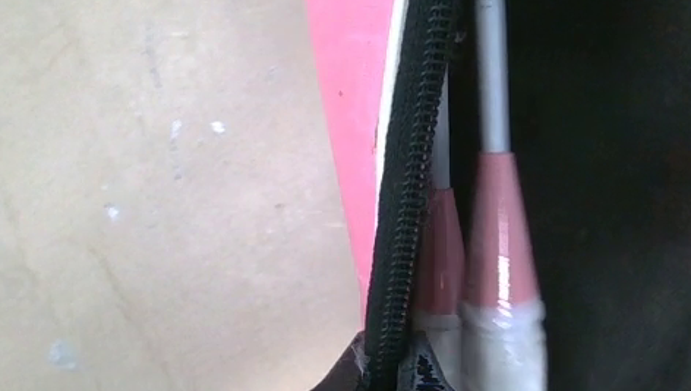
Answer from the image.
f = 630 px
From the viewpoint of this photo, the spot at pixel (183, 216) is 31.5 centimetres away.
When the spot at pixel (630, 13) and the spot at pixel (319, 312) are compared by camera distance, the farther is the spot at pixel (319, 312).
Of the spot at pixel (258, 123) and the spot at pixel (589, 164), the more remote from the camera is the spot at pixel (258, 123).
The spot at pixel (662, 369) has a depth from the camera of 23.1 centimetres.
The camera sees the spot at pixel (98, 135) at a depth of 32.3 centimetres.
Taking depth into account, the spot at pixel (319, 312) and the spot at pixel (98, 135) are 13.7 centimetres apart.
